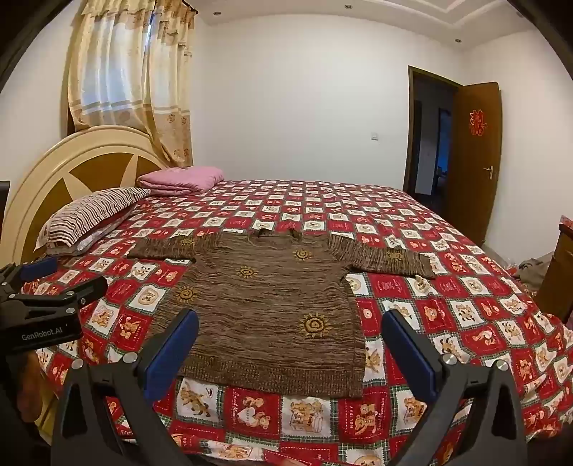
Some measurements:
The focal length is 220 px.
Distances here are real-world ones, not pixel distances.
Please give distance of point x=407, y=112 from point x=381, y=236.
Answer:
2.25 m
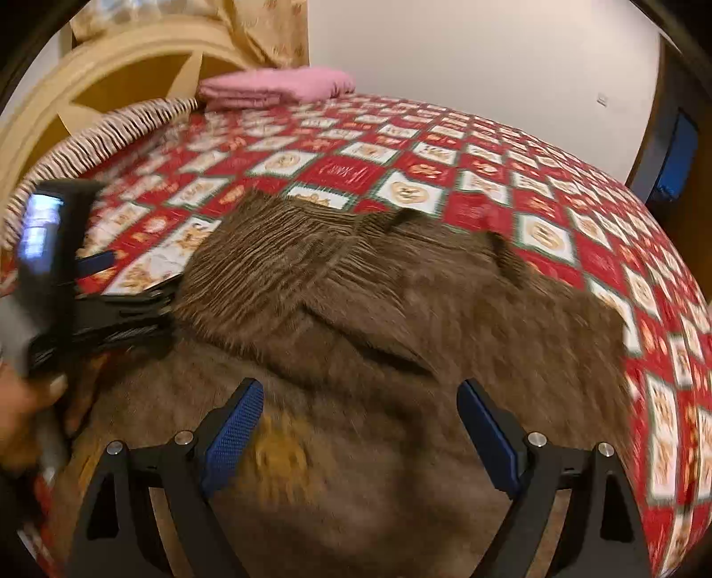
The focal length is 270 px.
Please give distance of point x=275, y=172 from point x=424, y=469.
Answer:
0.38 m
